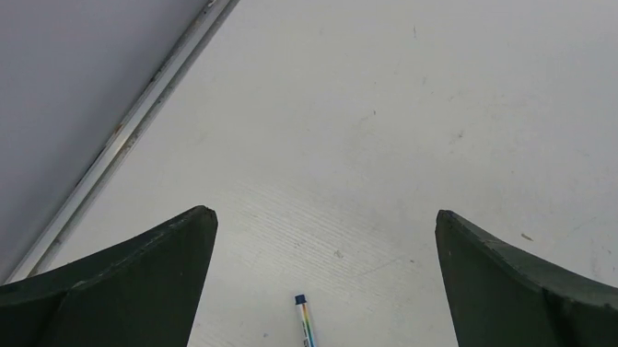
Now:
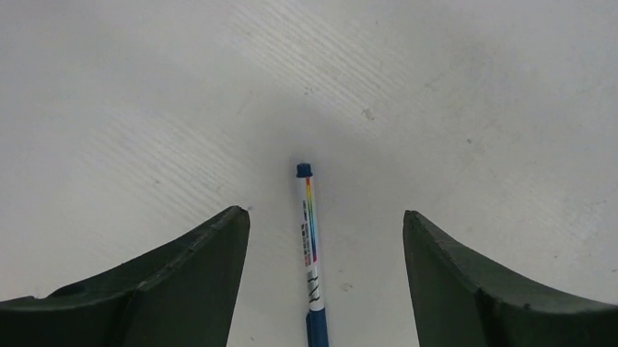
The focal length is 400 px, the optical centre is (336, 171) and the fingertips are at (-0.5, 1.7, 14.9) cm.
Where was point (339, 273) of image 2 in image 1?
out of view
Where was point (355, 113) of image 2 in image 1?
[330, 255]
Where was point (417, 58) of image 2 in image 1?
[364, 213]
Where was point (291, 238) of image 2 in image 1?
out of view
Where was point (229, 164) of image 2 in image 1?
[248, 303]
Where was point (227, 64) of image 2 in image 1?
[242, 236]
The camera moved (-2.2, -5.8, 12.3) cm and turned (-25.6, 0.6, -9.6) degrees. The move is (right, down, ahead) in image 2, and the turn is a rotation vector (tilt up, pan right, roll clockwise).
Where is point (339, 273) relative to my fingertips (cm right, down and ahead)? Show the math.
In image 1: out of view, so can't triangulate
Estimated depth ~ 27.8 cm
Right of the camera = (x - centre x) * depth / focal length = (339 - 336) * 27.8 / 400 = 0.2 cm
Down from the camera = (y - centre y) * depth / focal length = (273 - 171) * 27.8 / 400 = 7.1 cm
From the fingertips = (right, down, depth) - fingertips = (0.2, 7.1, 27.8) - (-0.5, 1.7, 14.9) = (0.7, 5.4, 12.9) cm
Is that point where the fingertips would close? no
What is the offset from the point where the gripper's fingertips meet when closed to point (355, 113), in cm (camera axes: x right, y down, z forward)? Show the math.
In image 1: (330, 255)
Lens distortion: small
With the camera's turn undone = (330, 255) rotated by (25.6, -0.6, 9.6) degrees = (327, 71)
Shift in y = 71 - 113 = -42 px
Pixels from centre = 71 - 171 = -100 px
Depth = (focal length * move down - pixels from centre * move ahead) / shift = (400 * (-5.8) - (-100) * 12.3) / (-42) = (-2320 - (-1230)) / (-42) = -1090 / (-42) = 26.0 cm
Right of the camera = (x - centre x) * depth / focal length = (355 - 336) * 26.0 / 400 = 1.2 cm
Down from the camera = (y - centre y) * depth / focal length = (113 - 171) * 26.0 / 400 = -3.8 cm
From the fingertips = (right, down, depth) - fingertips = (1.2, -3.8, 26.0) - (-0.5, 1.7, 14.9) = (1.7, -5.5, 11.1) cm
Is that point where the fingertips would close? no
